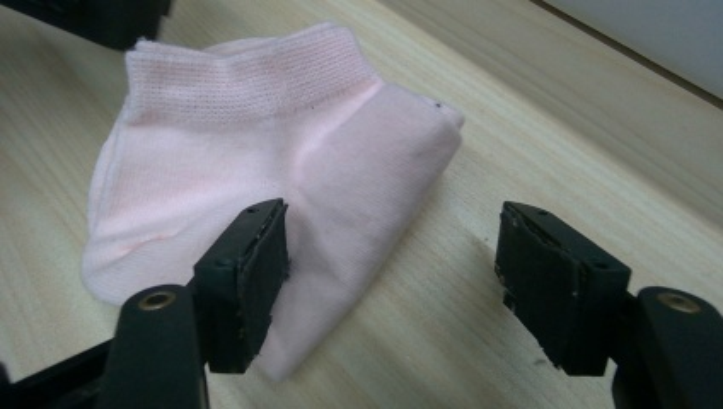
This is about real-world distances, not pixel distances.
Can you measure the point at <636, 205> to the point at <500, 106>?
~5.4 cm.

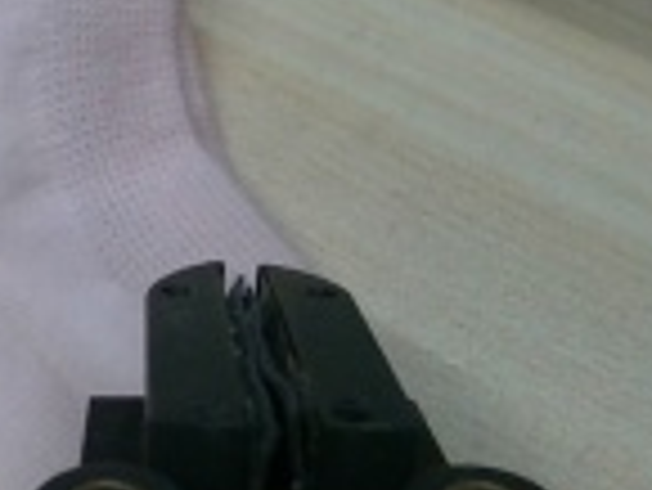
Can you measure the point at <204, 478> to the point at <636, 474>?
~6.1 cm.

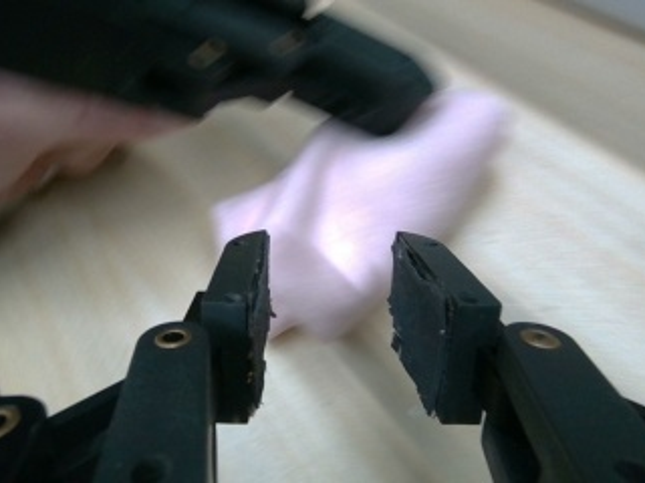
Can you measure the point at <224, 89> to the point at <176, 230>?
~8.2 cm.

